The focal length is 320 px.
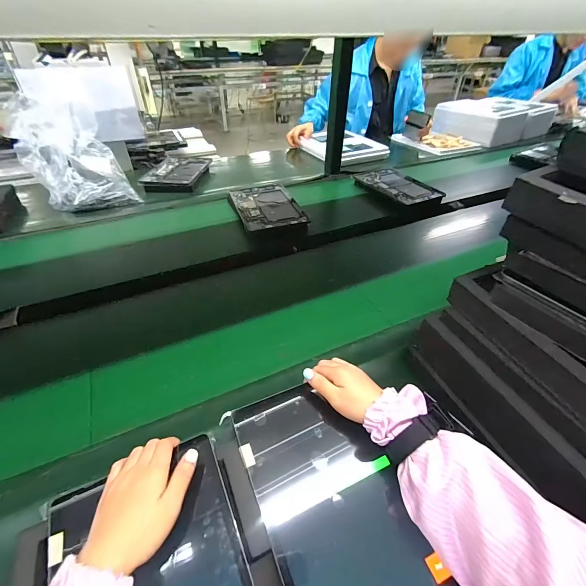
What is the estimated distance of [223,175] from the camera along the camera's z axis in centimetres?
119.5

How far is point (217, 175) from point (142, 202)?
1.075ft

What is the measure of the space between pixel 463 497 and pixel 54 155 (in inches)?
44.95

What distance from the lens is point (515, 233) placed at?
356 mm

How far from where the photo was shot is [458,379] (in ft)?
1.396

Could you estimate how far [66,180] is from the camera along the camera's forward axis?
85.4cm

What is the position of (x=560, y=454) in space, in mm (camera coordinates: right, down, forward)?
(266, 160, 314)

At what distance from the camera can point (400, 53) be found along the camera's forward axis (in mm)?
1395

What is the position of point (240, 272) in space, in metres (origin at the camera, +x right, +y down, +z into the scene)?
(-0.136, -0.053, 0.813)

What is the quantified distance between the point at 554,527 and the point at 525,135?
5.762ft

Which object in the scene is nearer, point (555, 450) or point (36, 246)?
point (555, 450)

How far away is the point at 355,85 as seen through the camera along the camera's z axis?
1369 mm

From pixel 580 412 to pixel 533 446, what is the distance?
6.1 centimetres

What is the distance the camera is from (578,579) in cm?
22.9

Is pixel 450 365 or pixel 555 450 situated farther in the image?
pixel 450 365

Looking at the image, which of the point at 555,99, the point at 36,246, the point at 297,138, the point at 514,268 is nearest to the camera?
the point at 514,268

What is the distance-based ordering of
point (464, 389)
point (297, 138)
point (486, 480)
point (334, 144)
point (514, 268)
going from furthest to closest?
point (297, 138)
point (334, 144)
point (464, 389)
point (514, 268)
point (486, 480)

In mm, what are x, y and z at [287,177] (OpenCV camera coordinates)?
(-26, -533, 1451)

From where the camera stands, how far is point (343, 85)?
3.020 ft

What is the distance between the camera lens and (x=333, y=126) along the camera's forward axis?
0.994m

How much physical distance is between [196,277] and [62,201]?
1.560 feet

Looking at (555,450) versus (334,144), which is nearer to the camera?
(555,450)

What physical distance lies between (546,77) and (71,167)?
2.369 m
